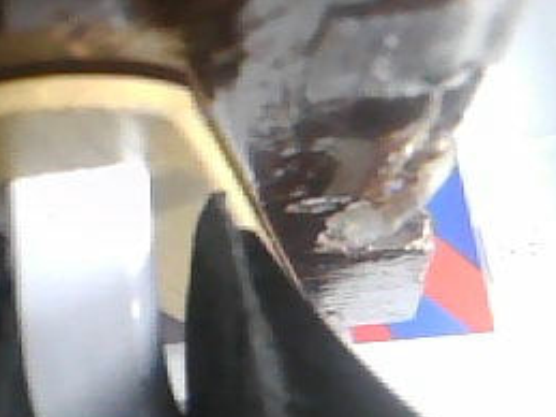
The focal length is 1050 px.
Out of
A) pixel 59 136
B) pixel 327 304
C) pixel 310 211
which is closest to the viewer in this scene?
pixel 59 136

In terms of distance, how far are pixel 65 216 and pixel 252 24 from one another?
0.031 meters

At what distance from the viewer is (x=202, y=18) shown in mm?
91

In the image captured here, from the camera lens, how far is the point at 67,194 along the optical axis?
110 mm

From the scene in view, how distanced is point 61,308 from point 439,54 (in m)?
0.047

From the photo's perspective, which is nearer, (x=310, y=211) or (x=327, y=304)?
(x=310, y=211)

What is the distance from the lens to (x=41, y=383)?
111 millimetres

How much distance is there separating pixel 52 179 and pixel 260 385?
33mm

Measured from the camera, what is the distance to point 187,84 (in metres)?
0.104

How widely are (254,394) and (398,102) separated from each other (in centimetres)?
4.5

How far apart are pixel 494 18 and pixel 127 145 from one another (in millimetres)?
37

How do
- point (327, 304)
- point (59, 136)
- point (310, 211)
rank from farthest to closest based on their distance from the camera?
1. point (327, 304)
2. point (310, 211)
3. point (59, 136)

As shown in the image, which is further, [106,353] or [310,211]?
[310,211]

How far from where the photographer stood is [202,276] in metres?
0.118

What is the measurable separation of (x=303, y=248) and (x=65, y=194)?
4.60 inches

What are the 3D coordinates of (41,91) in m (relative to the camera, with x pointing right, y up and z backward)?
(-0.021, 0.010, -0.092)

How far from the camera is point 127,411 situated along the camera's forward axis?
0.375 feet

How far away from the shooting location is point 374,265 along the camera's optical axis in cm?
30.1

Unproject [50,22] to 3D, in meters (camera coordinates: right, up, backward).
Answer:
(-0.019, 0.016, -0.087)

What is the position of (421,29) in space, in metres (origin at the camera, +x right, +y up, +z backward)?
(0.014, 0.017, -0.105)

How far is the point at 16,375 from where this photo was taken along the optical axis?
0.355 feet

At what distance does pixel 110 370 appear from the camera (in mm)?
113
